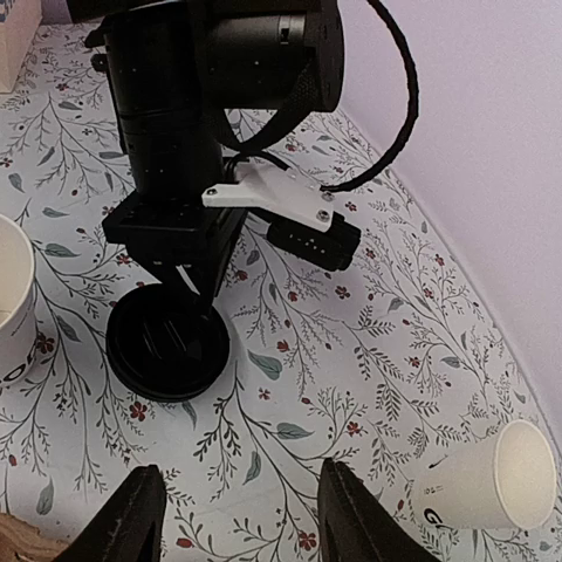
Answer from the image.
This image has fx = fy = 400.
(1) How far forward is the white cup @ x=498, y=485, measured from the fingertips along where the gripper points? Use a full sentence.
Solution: Measured along the approach axis, the fingertips are short of the white cup @ x=498, y=485 by 62 millimetres.
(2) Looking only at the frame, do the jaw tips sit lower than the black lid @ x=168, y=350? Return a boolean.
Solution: True.
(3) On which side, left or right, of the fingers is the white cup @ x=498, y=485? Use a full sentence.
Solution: Compared with the jaws, the white cup @ x=498, y=485 is off to the right.
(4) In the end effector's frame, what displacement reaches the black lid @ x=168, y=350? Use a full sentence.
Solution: The hand-frame displacement from the fingertips to the black lid @ x=168, y=350 is 49 millimetres left, 86 millimetres down and 179 millimetres forward.
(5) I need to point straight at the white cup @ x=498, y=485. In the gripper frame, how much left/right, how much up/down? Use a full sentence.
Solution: Aligning the claw with the white cup @ x=498, y=485 in the tool frame takes 179 millimetres right and 127 millimetres down.
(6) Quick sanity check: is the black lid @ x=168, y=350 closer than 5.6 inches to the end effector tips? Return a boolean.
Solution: False
